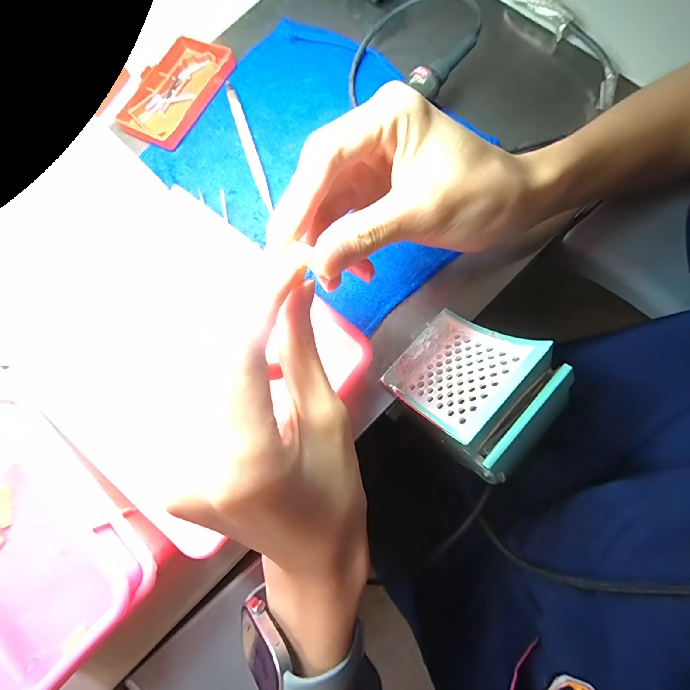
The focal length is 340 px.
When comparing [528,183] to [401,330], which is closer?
[528,183]

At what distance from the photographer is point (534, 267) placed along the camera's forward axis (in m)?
0.32

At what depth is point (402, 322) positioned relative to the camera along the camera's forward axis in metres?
0.26

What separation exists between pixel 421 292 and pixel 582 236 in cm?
13.8

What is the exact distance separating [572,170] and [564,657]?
272 millimetres

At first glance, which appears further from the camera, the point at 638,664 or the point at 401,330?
the point at 401,330

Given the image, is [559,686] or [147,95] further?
[147,95]

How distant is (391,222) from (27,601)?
328 millimetres

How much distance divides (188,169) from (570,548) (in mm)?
409

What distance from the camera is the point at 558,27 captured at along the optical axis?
299 millimetres

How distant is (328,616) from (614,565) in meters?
0.17

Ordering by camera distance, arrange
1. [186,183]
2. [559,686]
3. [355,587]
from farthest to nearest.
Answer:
1. [186,183]
2. [559,686]
3. [355,587]

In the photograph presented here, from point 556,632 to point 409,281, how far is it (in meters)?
0.24

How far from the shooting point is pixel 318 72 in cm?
30.8

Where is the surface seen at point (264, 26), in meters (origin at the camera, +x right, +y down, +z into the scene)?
(-0.078, -0.309, 0.329)

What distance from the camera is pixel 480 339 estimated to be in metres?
0.23

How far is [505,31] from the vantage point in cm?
31.7

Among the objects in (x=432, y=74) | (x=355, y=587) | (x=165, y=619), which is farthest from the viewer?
(x=432, y=74)

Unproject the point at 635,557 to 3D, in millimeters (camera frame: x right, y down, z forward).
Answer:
(158, 116, 184)

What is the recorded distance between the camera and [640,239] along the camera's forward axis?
27.0cm

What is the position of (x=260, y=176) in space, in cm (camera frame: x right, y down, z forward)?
(-7.1, -14.2, 28.5)

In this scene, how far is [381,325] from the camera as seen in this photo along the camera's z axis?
26.6cm

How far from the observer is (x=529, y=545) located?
0.823ft
